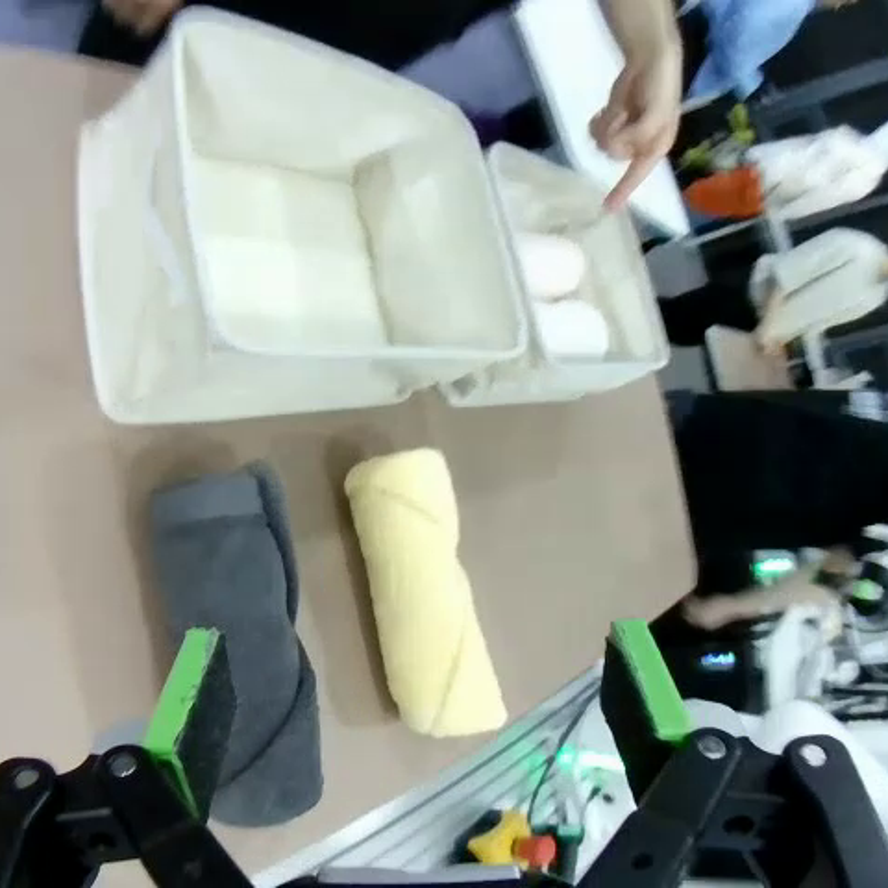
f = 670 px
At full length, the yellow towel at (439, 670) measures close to 21 centimetres.
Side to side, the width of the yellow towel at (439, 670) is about 7 centimetres.
